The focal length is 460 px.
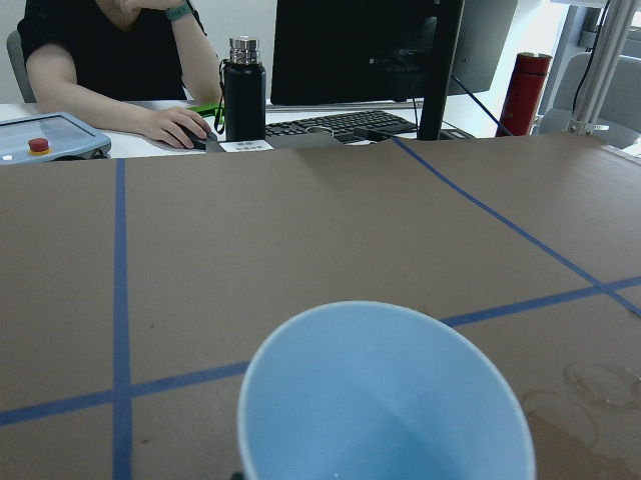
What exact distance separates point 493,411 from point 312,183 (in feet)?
1.423

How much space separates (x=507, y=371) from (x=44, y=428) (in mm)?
286

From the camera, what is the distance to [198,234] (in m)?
0.444

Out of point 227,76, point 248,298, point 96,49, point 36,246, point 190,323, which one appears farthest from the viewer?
point 96,49

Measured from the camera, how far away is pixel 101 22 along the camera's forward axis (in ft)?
3.356

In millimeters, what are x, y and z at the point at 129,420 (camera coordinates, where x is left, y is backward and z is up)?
(108, -261, -103)

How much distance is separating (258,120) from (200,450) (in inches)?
25.03

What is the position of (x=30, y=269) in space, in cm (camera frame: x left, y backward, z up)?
(23.7, -37.6, -2.6)

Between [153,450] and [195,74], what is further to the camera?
[195,74]

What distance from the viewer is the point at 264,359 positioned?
0.164m

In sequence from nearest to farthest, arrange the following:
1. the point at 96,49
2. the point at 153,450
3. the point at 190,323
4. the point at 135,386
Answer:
1. the point at 153,450
2. the point at 135,386
3. the point at 190,323
4. the point at 96,49

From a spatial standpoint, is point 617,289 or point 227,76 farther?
point 227,76

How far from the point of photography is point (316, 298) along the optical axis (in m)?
0.370

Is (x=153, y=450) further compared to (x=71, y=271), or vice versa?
(x=71, y=271)

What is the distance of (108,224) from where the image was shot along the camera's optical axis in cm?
44.8

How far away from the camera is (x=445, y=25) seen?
0.744 metres

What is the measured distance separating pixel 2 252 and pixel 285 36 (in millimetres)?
492

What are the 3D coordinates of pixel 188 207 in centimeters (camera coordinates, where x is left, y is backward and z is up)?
(14.0, -48.9, 3.3)

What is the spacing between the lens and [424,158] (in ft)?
2.209

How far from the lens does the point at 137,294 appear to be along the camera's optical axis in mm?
358

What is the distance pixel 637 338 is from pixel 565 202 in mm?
256

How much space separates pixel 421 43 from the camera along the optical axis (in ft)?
2.665

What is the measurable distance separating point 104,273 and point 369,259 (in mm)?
227
